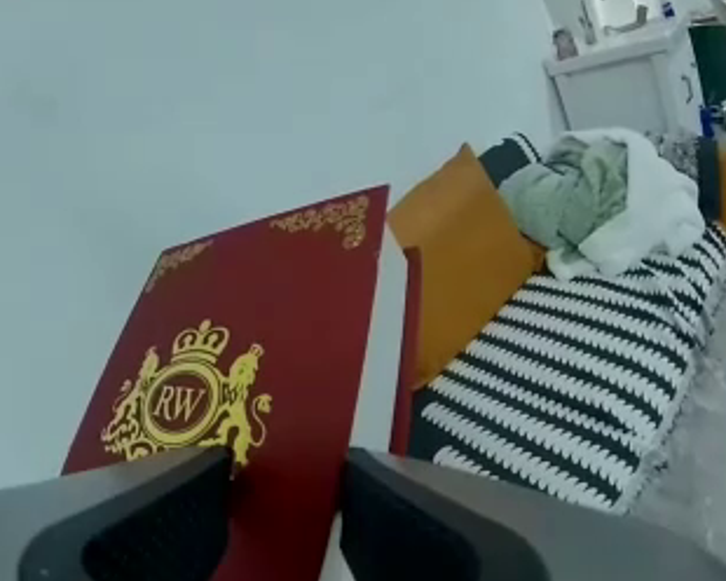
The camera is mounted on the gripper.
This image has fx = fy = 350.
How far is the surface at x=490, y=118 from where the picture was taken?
110.8 centimetres
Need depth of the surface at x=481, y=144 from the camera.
109.7 centimetres
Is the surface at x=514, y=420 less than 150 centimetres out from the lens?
yes
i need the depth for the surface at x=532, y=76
120.9 centimetres
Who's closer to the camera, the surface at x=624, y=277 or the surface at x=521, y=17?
the surface at x=624, y=277
